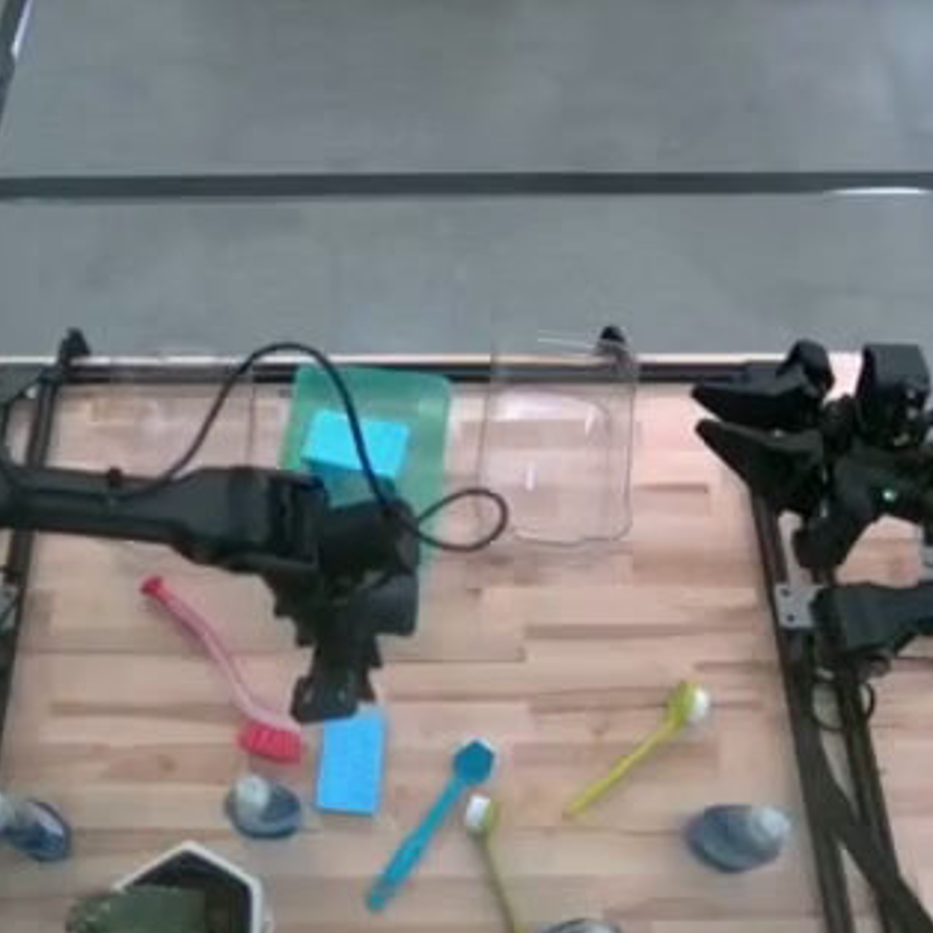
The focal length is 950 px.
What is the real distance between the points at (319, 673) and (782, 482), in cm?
38.1
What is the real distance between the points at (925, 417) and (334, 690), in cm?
45.5
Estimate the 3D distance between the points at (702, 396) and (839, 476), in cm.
11.6
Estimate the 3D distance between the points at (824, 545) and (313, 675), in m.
0.397
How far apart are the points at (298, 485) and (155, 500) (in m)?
0.112
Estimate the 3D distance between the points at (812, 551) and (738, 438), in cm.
8.5
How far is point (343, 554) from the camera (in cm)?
72.1
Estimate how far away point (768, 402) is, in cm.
65.5
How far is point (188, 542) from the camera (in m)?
0.683
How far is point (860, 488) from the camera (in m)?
0.565
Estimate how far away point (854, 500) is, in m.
0.557
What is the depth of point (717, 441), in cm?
62.1
